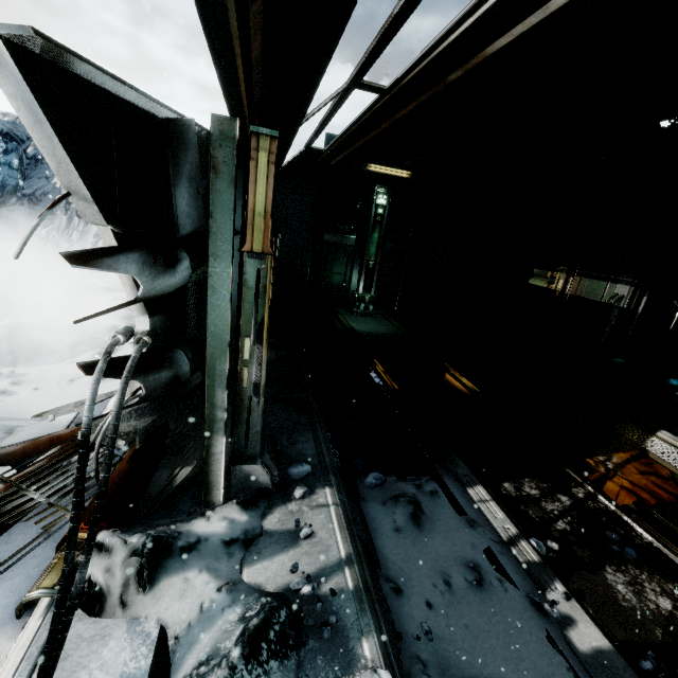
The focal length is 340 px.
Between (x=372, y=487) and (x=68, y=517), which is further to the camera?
(x=372, y=487)

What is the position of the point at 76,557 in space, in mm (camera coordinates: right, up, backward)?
(-1533, -1279, -1981)

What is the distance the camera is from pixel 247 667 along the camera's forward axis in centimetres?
164

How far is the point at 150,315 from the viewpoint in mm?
2293

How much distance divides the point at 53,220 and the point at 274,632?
48.9ft

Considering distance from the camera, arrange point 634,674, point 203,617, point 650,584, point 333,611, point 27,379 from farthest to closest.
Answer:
1. point 27,379
2. point 650,584
3. point 634,674
4. point 333,611
5. point 203,617

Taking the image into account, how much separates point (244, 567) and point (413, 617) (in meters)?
1.27

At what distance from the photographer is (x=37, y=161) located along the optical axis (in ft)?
45.4

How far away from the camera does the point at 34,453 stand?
3.08 m

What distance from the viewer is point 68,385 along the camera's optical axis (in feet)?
15.0

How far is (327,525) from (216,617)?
3.22 feet

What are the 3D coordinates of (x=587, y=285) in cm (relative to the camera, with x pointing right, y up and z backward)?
(622, 134, -849)

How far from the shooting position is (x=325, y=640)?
1.93 m

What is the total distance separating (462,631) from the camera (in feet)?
7.95

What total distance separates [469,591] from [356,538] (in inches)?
39.5

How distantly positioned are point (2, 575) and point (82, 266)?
214 cm

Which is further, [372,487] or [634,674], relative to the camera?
[372,487]

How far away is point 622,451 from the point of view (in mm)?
5117

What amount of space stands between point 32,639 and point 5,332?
506 cm

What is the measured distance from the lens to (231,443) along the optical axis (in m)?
3.09

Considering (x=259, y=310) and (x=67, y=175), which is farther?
(x=259, y=310)

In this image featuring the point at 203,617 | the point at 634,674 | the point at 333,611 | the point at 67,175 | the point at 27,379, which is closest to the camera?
the point at 67,175

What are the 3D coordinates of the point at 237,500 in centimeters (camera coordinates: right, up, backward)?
(-79, -125, -263)
